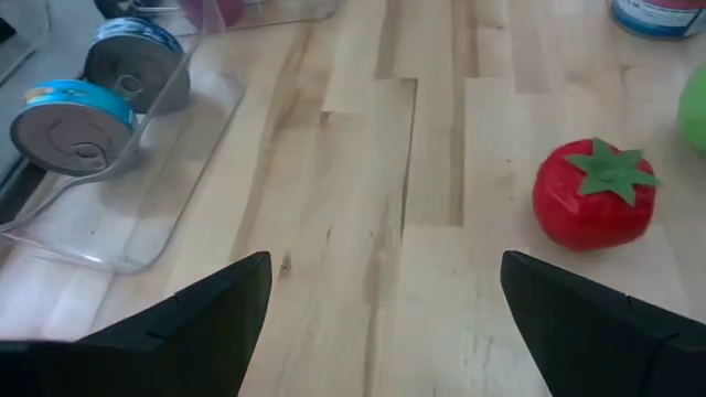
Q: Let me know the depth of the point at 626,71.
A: 12.2 inches
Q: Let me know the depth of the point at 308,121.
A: 13.3 inches
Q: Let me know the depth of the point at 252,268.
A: 3.5 inches
